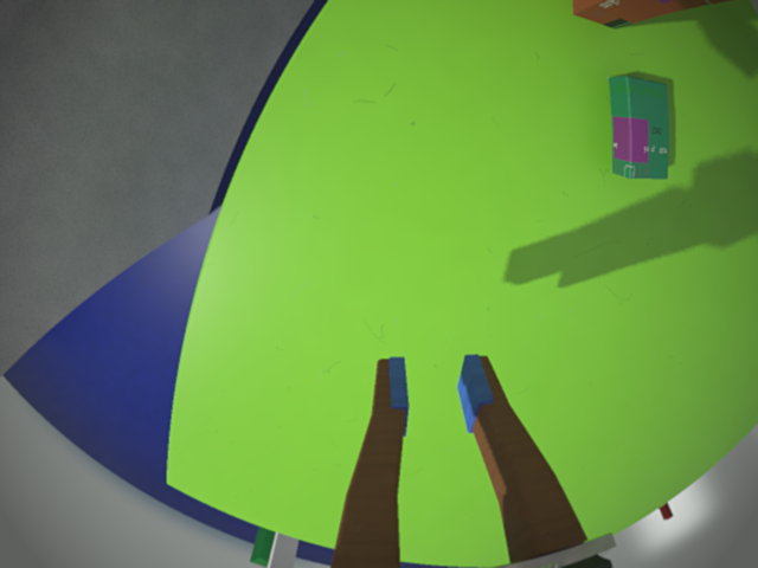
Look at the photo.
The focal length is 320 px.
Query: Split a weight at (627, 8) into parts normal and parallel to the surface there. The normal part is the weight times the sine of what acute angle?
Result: about 0 degrees
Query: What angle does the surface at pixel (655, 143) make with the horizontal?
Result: about 0 degrees
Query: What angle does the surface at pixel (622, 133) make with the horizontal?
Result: about 90 degrees
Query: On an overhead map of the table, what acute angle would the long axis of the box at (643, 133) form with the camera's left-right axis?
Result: about 81 degrees
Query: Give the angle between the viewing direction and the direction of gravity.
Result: about 28 degrees
